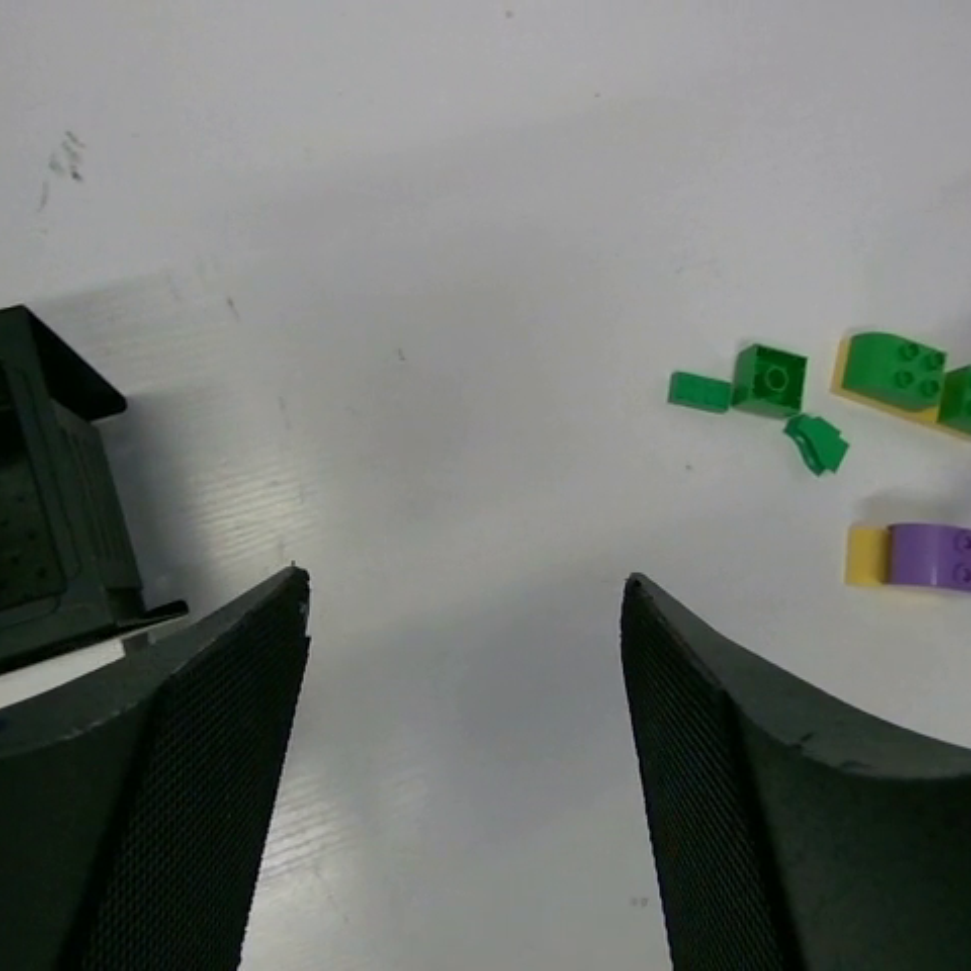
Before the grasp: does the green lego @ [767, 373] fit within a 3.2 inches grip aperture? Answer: Yep
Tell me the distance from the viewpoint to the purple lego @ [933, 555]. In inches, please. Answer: 15.3 inches
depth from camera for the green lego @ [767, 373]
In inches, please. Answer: 16.5 inches
